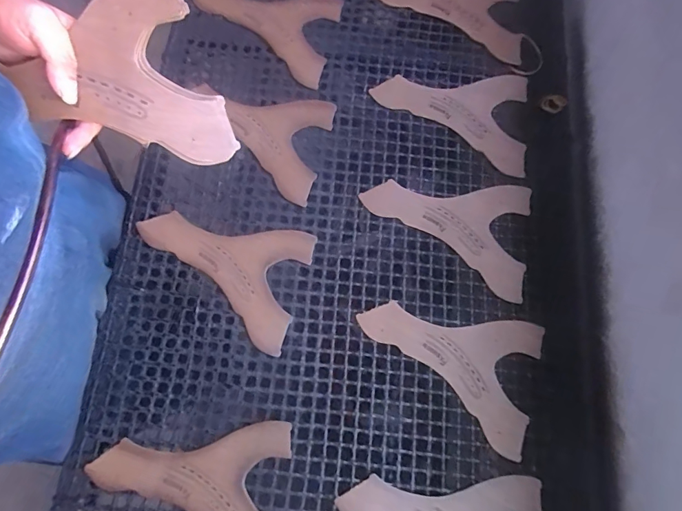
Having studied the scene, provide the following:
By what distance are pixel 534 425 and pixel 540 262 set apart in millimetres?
203

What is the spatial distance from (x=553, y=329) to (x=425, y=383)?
0.178 meters

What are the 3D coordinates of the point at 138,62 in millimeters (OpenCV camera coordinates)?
(-172, -165, 361)

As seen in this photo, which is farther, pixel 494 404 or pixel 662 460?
pixel 494 404

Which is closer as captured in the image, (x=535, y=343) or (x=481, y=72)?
(x=535, y=343)

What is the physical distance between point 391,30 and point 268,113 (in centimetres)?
23.5

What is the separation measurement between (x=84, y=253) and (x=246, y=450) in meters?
0.278

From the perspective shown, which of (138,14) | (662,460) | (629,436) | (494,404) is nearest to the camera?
(138,14)

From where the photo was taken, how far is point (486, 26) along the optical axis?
0.682 m

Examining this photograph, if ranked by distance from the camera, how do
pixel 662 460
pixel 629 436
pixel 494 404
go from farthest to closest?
1. pixel 494 404
2. pixel 629 436
3. pixel 662 460

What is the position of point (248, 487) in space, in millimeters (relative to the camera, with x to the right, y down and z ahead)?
(-103, 257, 489)

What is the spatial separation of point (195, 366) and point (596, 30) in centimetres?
74.4

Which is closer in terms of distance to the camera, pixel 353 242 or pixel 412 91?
pixel 353 242

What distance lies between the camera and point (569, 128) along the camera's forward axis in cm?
64.0

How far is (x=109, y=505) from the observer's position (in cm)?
48.5

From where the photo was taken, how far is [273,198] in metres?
0.587

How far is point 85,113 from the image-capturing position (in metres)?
0.368

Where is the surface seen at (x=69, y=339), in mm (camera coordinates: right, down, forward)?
(-245, 75, 388)

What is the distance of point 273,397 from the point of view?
52.3cm

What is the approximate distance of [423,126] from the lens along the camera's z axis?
62.8 centimetres

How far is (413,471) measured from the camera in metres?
0.509

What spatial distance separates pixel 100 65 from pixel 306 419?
42.1cm

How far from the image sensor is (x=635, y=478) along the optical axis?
1.477 ft
